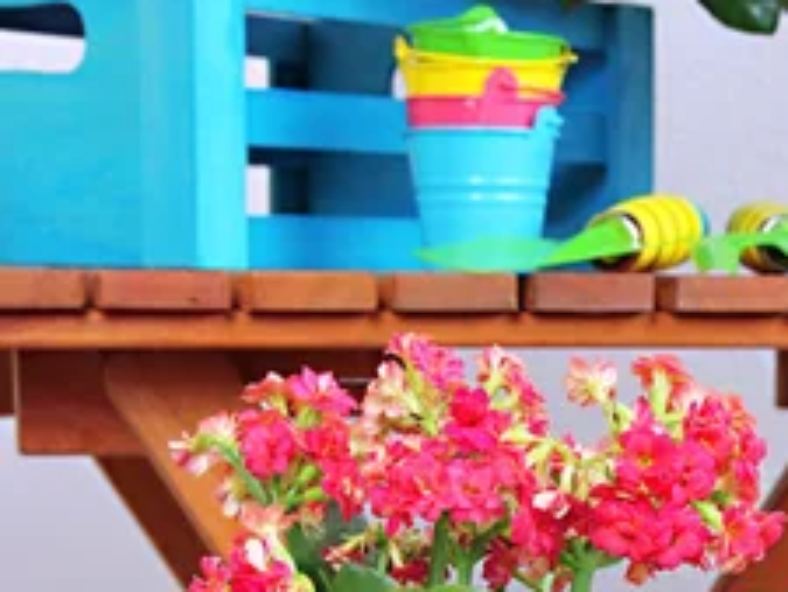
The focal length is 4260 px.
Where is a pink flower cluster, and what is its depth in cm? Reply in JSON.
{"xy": [467, 492], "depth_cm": 115.5}
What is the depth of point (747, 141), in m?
2.294
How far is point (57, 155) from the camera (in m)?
1.531
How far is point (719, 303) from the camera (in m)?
1.543
